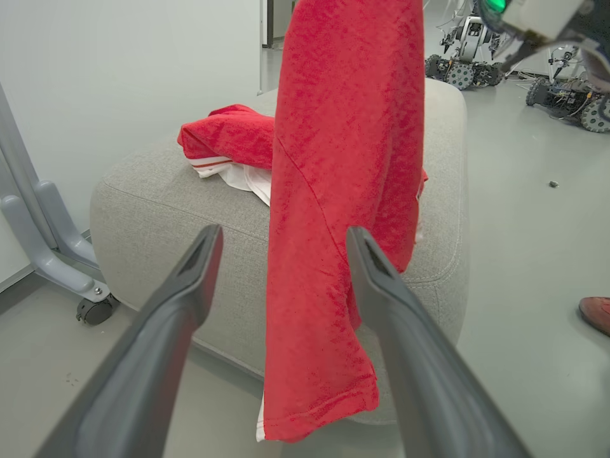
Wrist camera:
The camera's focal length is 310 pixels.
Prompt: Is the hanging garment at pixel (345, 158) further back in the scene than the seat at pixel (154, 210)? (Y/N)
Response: N

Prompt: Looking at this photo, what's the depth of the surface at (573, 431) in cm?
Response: 52.3

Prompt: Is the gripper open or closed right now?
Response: It's open.

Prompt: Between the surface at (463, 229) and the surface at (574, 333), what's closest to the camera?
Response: surface at (463, 229)

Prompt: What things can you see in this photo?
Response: I can see red fabric, a grey upholstered seat, gripper fingers, wheeled robots in the background, a caster-wheeled stand, part of a shoe and a grey floor.

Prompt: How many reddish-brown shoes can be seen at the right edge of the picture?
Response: There is one, only partly in view.

